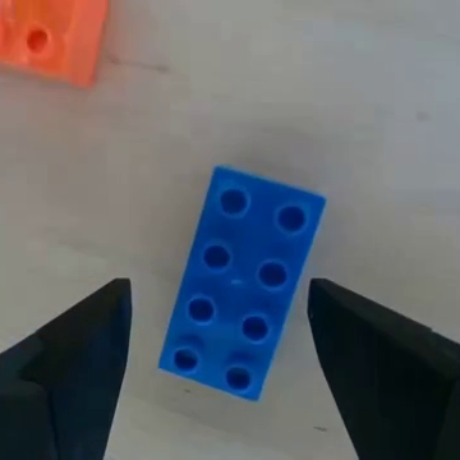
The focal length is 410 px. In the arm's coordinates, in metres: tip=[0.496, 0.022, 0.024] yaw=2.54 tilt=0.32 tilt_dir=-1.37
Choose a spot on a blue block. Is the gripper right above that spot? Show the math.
Blue block: pixel (260, 217)
Where the gripper would land: (233, 287)
Gap right in the image ≈ 0.007 m
Gap up in the image ≈ 0.020 m
Image right, in the arm's axes = (cos(yaw), sin(yaw)) = (cos(2.54), sin(2.54)) = (-0.824, 0.566)
Image up, in the arm's axes = (-sin(yaw), cos(yaw)) = (-0.566, -0.824)
Move = gap right × image right + gap up × image up = 0.007 × (-0.824, 0.566) + 0.020 × (-0.566, -0.824) = (-0.017, -0.013) m
Target = tip + move = (0.496, 0.022) + (-0.017, -0.013) = (0.479, 0.009) m
Length of the move = √((-0.017)² + (-0.013)²) = 0.021 m
Lined up (within 0.02 m)? 0.021 ≥ 0.02, so no
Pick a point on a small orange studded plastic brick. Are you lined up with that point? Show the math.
Small orange studded plastic brick: pixel (38, 36)
Where the gripper would land: (233, 287)
Gap right in the image ≈ -0.061 m
Gap up in the image ≈ 0.073 m
Image right, in the arm's axes = (cos(yaw), sin(yaw)) = (cos(2.54), sin(2.54)) = (-0.824, 0.566)
Image up, in the arm's axes = (-sin(yaw), cos(yaw)) = (-0.566, -0.824)
Move = gap right × image right + gap up × image up = -0.061 × (-0.824, 0.566) + 0.073 × (-0.566, -0.824) = (0.009, -0.095) m
Target = tip + move = (0.496, 0.022) + (0.009, -0.095) = (0.505, -0.073) m
Length of the move = √(0.009² + (-0.095)²) = 0.095 m
Lined up (within 0.02 m)? 0.095 ≥ 0.02, so no
